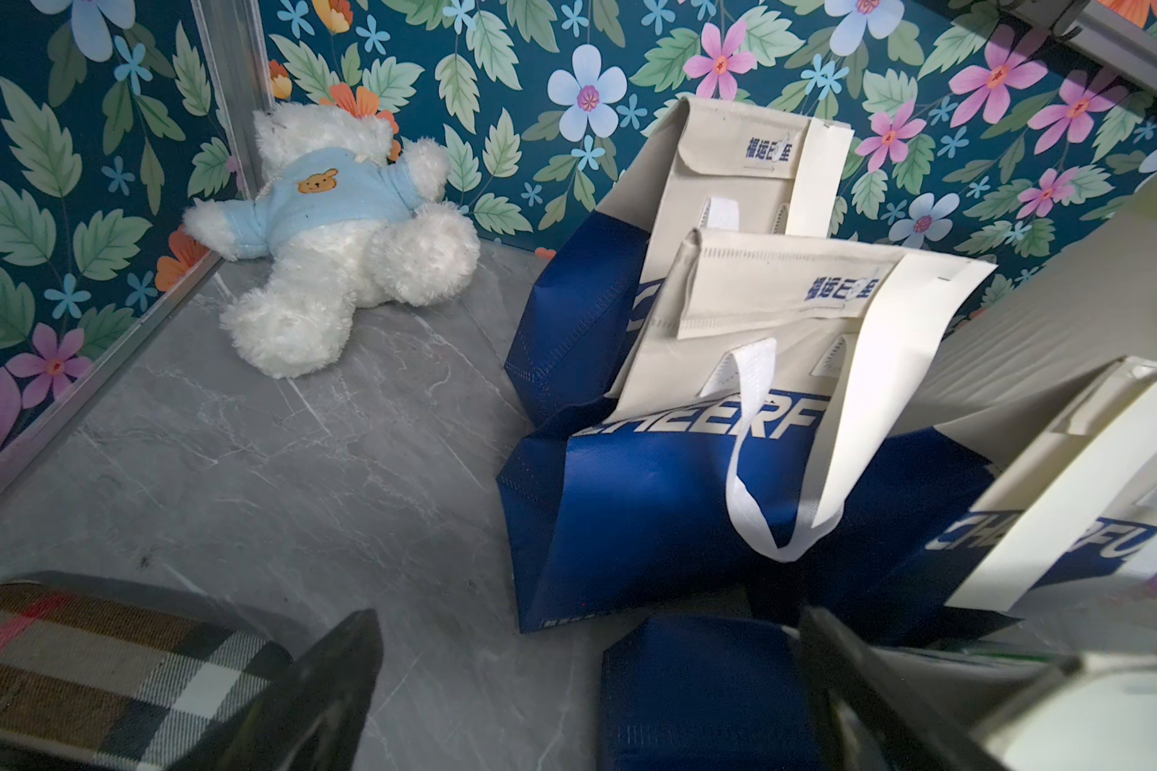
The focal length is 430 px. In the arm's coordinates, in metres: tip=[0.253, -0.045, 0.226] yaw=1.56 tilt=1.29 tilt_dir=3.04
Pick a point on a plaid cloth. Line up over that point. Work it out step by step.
Plaid cloth: at (117, 678)
Going straight down, the gripper lands: below the picture
Error right in the picture: about -0.167 m
Error up in the picture: about 0.021 m
Picture right, in the arm's axes = (cos(yaw), sin(yaw)) = (cos(1.56), sin(1.56)) = (0.011, 1.000)
Picture up, in the arm's axes = (-sin(yaw), cos(yaw)) = (-1.000, 0.011)
Move = error right * picture right + error up * picture up = -0.167 * (0.011, 1.000) + 0.021 * (-1.000, 0.011) = (-0.023, -0.167) m
Target = tip + move = (0.253, -0.045) + (-0.023, -0.167) = (0.230, -0.212) m
Length of the move = sqrt((-0.023)^2 + (-0.167)^2) = 0.169 m
Already lined up (within 0.02 m)? 0.169 >= 0.02, so no
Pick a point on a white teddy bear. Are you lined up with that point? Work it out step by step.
White teddy bear: at (357, 229)
Going straight down, the gripper lands: below the picture
Error right in the picture: about -0.174 m
Error up in the picture: about 0.322 m
Picture right, in the arm's axes = (cos(yaw), sin(yaw)) = (cos(1.56), sin(1.56)) = (0.011, 1.000)
Picture up, in the arm's axes = (-sin(yaw), cos(yaw)) = (-1.000, 0.011)
Move = error right * picture right + error up * picture up = -0.174 * (0.011, 1.000) + 0.322 * (-1.000, 0.011) = (-0.324, -0.170) m
Target = tip + move = (0.253, -0.045) + (-0.324, -0.170) = (-0.071, -0.215) m
Length of the move = sqrt((-0.324)^2 + (-0.170)^2) = 0.366 m
Lined up (within 0.02 m)? 0.366 >= 0.02, so no
